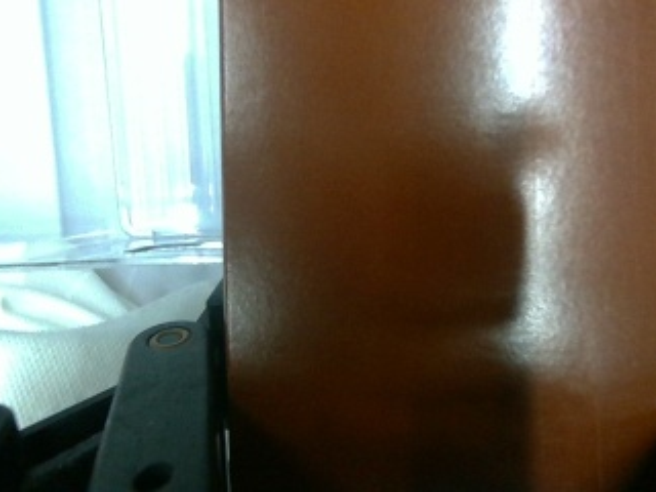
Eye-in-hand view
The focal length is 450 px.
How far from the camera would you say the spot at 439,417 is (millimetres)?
Approx. 64 mm.

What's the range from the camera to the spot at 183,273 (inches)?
Approx. 8.2 in.

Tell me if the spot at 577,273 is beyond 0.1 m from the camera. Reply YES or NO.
NO.

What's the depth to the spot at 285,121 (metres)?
Approx. 0.064 m.

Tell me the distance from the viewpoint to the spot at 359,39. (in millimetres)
Approx. 61 mm.

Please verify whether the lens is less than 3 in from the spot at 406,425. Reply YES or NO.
YES.

